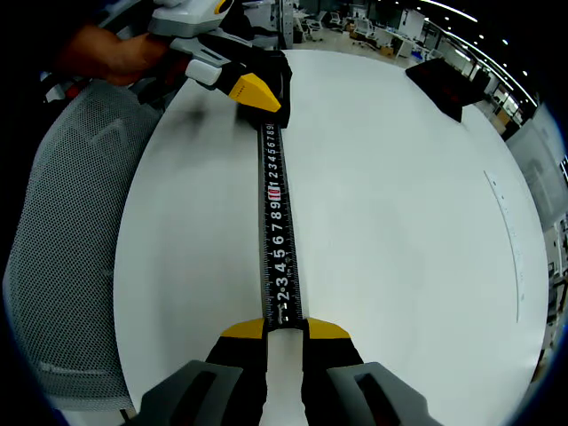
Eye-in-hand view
Looking at this photo, what's the depth of the tape measure? Round it.
Answer:
0.12 metres.
The tape measure less wide than 0.009 metres? Write 1 for yes and 0 for no.
Answer:
0
